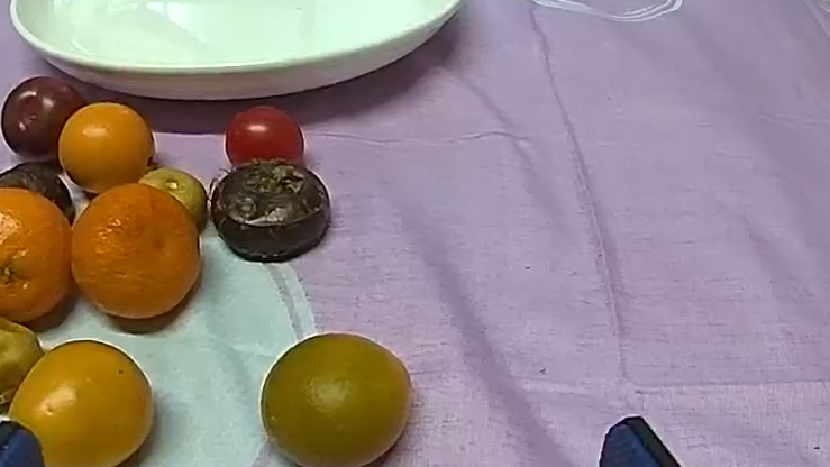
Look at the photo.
Is the orange seen at <136, 253> under 4 inches across?
A) Yes
B) No
A
Which direction on screen, down or up, brings the white oval plate seen at <236, 0> to the orange seen at <136, 253>?
A) down
B) up
A
Picture the camera frozen in place: which way must the white oval plate seen at <236, 0> move to reach the horizontal centre of the image?
A) right
B) left
A
In comparison to the white oval plate seen at <236, 0>, how is the orange seen at <136, 253> placed relative to the camera: closer or farther?
A) farther
B) closer
B
